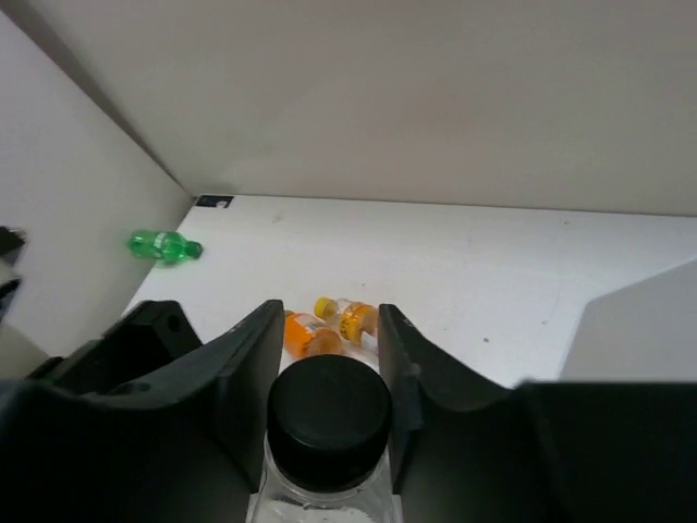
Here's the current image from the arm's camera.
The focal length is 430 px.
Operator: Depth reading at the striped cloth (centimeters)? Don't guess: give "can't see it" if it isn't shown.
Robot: can't see it
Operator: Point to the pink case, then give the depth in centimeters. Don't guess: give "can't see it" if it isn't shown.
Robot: can't see it
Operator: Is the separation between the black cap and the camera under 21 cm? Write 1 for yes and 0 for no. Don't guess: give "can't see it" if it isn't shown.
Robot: 1
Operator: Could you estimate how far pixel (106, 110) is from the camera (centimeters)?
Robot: 85
